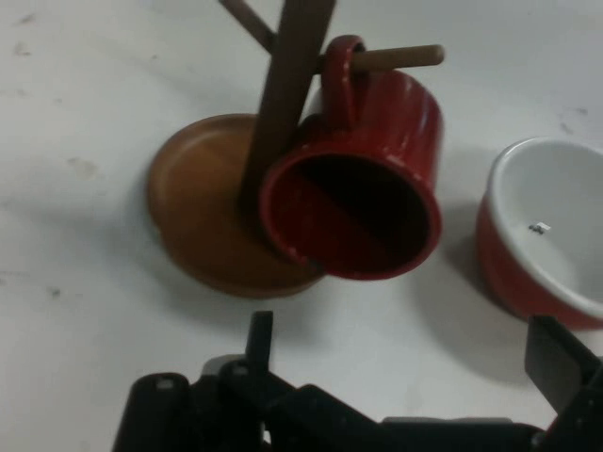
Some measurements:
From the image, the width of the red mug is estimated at 8.1 cm.
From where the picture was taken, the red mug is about 37.2 cm away.
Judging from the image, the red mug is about 12.2 cm long.
